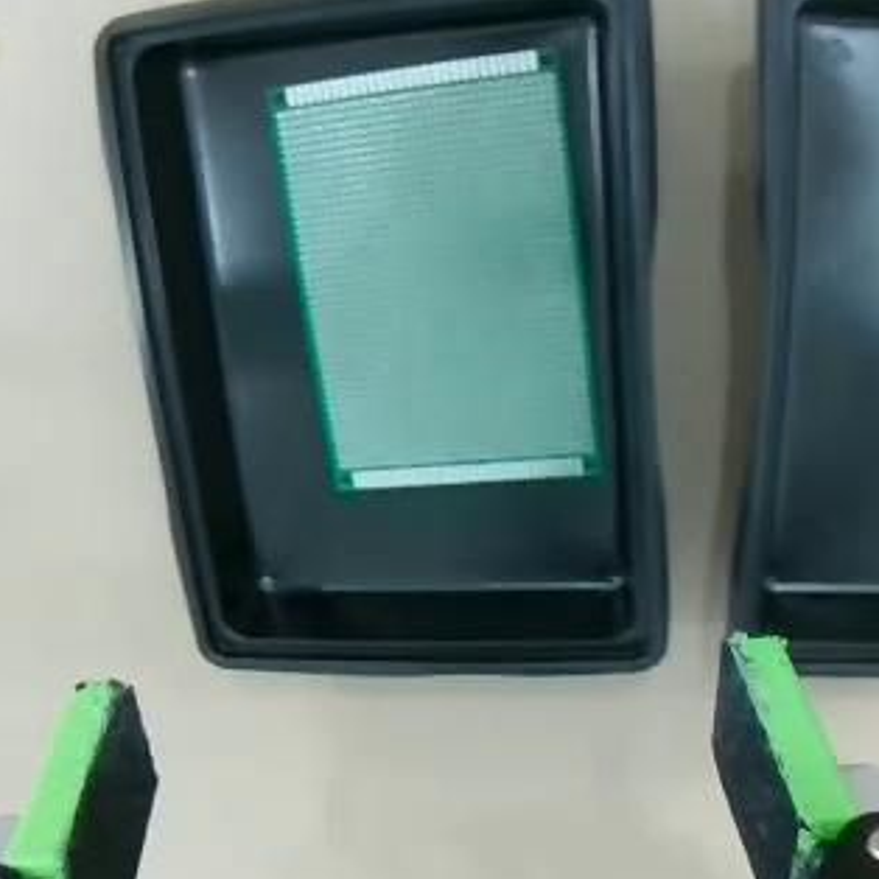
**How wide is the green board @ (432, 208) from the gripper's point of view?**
roughly 7.8 centimeters

